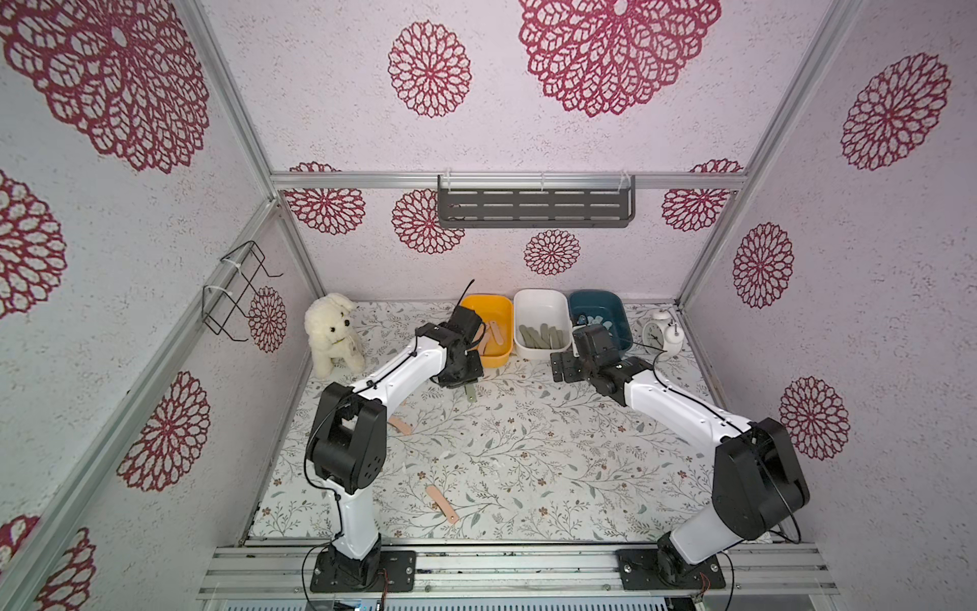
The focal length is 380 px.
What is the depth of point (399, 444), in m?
0.932
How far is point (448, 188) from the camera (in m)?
0.943
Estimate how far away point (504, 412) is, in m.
0.988
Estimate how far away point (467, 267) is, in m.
1.185
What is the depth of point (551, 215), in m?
0.956
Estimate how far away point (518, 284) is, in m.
1.238
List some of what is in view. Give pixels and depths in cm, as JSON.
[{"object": "white plush dog toy", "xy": [333, 342], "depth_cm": 96.3}]
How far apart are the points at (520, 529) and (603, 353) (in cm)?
42.5
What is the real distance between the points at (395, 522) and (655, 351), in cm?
81.0
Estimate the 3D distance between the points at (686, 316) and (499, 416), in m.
0.753
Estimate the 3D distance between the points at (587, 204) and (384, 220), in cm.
54.7
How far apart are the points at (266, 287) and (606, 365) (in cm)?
84.7
